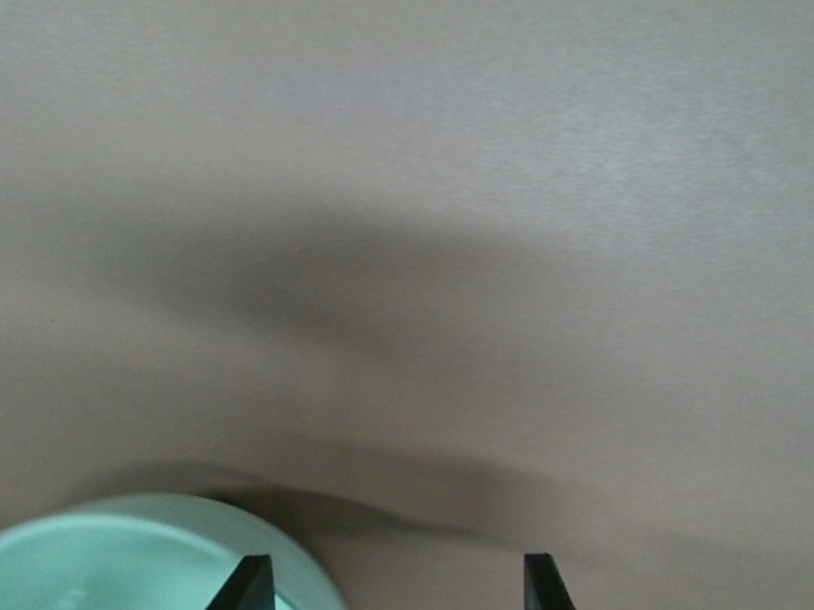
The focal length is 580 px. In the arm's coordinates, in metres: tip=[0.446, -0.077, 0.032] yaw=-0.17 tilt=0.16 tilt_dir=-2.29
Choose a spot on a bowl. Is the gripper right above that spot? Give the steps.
Bowl: pixel (120, 594)
Where the gripper would land: (412, 515)
Error right in the picture: about -0.102 m
Error up in the picture: about -0.028 m
Picture right, in the arm's axes = (cos(yaw), sin(yaw)) = (cos(-0.17), sin(-0.17)) = (0.986, -0.169)
Picture up, in the arm's axes = (-sin(yaw), cos(yaw)) = (0.169, 0.986)
Move = error right * picture right + error up * picture up = -0.102 * (0.986, -0.169) + (-0.028) * (0.169, 0.986) = (-0.105, -0.010) m
Goal = tip + move = (0.446, -0.077) + (-0.105, -0.010) = (0.341, -0.087) m
Length of the move = sqrt((-0.105)^2 + (-0.010)^2) = 0.105 m
Lined up (within 0.02 m)? 0.105 >= 0.02, so no
